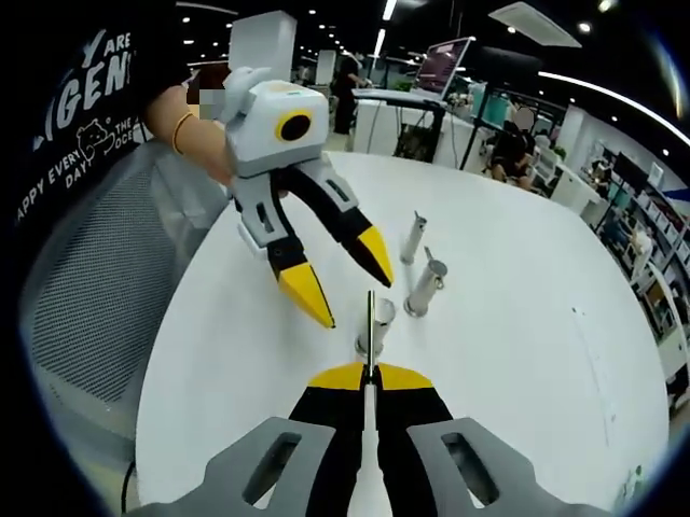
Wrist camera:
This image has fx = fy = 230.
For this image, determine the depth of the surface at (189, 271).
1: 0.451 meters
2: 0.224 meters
2: 0.224 meters
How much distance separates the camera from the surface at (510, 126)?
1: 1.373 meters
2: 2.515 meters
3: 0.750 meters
1: 1.373 meters
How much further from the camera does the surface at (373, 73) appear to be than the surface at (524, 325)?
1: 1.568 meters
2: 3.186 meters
2: 3.186 meters
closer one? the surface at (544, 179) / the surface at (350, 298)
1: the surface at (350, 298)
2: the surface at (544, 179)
1: the surface at (350, 298)
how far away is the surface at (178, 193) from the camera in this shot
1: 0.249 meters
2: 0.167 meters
1: 0.249 meters
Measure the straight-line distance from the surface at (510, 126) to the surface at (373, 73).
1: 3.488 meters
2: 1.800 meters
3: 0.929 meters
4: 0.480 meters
1: 3.488 meters
